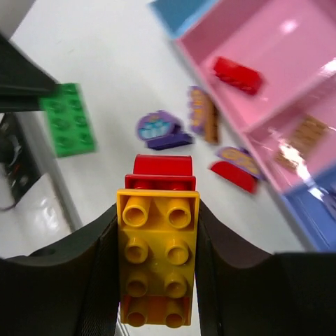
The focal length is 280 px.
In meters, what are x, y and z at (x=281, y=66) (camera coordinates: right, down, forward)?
(0.142, -0.127, 0.342)

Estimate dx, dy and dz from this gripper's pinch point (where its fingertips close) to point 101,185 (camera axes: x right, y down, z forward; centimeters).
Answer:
(-11.2, 1.3, 33.4)

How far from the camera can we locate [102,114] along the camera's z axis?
0.497 meters

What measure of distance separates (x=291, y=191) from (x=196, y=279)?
19.1 cm

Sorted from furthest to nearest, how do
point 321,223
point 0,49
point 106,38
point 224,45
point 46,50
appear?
point 46,50
point 106,38
point 224,45
point 321,223
point 0,49

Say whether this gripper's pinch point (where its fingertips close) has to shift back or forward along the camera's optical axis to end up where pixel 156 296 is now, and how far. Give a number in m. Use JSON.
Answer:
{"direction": "back", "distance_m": 0.030}

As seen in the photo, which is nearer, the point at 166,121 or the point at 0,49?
the point at 0,49

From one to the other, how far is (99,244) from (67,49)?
0.579 metres

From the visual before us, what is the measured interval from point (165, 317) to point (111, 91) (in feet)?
1.435

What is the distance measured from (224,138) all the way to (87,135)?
0.704ft

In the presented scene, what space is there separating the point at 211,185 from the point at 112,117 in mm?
220

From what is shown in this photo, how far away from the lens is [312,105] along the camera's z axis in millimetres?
316

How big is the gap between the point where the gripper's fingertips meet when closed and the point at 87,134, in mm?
97

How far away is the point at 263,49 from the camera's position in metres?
0.355

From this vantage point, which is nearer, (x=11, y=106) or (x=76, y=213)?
(x=11, y=106)

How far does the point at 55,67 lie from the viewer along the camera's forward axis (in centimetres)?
58.0

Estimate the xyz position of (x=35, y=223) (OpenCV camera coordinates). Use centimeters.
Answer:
(-27.0, 11.4, 56.1)

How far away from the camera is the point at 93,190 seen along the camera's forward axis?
0.492 metres

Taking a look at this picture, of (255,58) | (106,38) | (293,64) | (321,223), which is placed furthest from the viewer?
(106,38)

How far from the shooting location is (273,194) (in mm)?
336

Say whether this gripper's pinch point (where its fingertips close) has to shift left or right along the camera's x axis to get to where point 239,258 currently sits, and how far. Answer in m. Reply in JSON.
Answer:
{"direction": "right", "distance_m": 0.022}

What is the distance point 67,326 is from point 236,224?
31.5 cm

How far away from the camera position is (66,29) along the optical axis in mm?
571

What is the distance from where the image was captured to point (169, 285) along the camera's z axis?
114 mm

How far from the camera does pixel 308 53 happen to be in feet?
1.073

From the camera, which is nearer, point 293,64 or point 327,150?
point 327,150

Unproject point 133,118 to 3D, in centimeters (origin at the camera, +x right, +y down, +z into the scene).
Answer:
(-5.8, -8.3, 46.0)
